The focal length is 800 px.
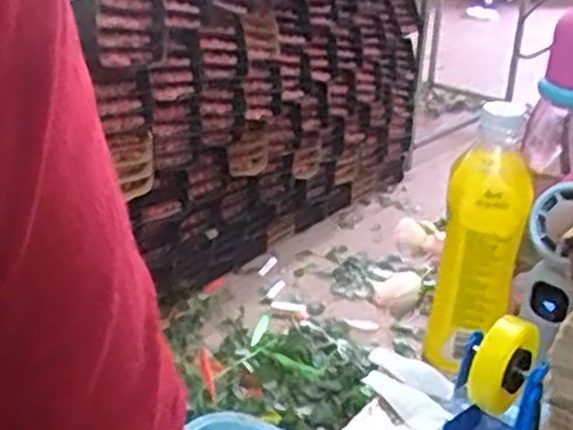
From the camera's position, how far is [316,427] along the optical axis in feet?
6.144

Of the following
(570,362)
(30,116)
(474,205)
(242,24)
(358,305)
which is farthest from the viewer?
(358,305)

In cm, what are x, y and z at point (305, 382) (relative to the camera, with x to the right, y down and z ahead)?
(4.9, 44.9, 214.8)

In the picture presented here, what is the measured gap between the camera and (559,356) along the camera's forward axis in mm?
473

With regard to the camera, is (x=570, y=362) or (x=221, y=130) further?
(x=221, y=130)

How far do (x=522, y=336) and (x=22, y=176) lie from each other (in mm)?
346

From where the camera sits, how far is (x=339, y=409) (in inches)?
78.13

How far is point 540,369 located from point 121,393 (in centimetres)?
29.9

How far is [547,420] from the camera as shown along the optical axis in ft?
1.601

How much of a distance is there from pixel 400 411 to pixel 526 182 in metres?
0.202

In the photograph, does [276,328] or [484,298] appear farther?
[276,328]

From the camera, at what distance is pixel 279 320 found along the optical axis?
250.5 centimetres

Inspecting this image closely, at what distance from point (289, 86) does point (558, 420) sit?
217.0 centimetres

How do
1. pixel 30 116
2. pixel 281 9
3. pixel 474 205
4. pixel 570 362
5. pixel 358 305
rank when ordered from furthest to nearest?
pixel 358 305 → pixel 281 9 → pixel 474 205 → pixel 570 362 → pixel 30 116

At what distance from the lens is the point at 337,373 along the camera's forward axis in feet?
7.085

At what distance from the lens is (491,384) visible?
1.581 ft

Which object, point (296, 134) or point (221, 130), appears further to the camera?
point (296, 134)

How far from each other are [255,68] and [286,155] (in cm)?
52.9

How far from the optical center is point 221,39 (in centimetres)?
214.5

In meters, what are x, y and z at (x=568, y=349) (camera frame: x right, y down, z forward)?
(0.162, 0.077, 0.466)

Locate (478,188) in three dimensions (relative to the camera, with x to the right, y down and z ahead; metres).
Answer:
(0.150, -0.021, 0.630)

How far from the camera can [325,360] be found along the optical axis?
7.383 ft

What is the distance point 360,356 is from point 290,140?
2.823 feet
